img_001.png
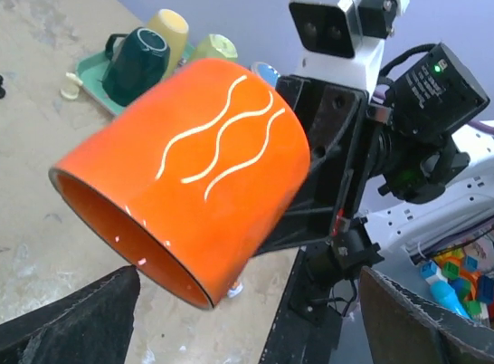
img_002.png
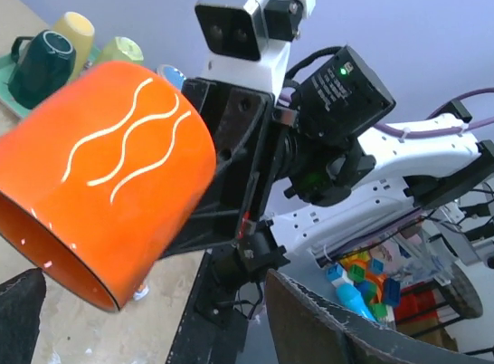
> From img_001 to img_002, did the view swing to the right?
Yes
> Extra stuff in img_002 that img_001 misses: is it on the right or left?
Right
